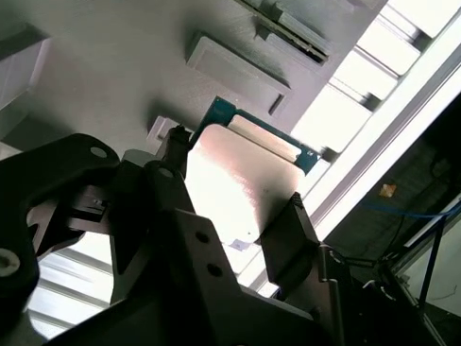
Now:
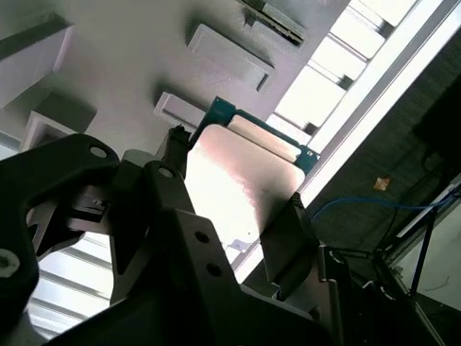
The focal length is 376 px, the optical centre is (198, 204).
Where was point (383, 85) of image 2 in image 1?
[415, 106]
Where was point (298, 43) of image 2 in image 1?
[321, 60]
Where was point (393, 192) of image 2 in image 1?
[399, 199]
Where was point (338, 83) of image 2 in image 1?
[363, 103]
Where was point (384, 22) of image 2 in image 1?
[419, 32]
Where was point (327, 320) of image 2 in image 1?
on the gripper
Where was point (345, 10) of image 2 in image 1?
[375, 20]
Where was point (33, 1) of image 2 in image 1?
[2, 8]
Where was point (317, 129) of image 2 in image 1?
[338, 154]
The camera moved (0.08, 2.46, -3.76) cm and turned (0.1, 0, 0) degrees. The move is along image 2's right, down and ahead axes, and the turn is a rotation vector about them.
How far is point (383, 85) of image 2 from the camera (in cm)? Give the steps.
Same point in image 1: (415, 106)
Lens distortion: small
Without the rotation = (415, 106) rotated by (-0.1, 0, 0) degrees = (415, 107)
Disparity in x = 415 − 383 = 32 px
Pixels from centre = 415 − 198 = 217 px
Depth = (focal length × move right − pixels from centre × move ahead) / disparity = (376 × 0.08 − 217 × (-3.76)) / 32 = (30.08 − (-815.92)) / 32 = 846 / 32 = 26.4 cm
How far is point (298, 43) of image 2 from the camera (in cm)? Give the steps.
Same point in image 1: (321, 60)
Lens distortion: small
Without the rotation = (321, 60) rotated by (-0.1, 0, 0) degrees = (321, 61)
Disparity in x = 321 − 298 = 23 px
Pixels from centre = 321 − 198 = 123 px
Depth = (focal length × move right − pixels from centre × move ahead) / disparity = (376 × 0.08 − 123 × (-3.76)) / 23 = (30.08 − (-462.48)) / 23 = 492.56 / 23 = 21.4 cm
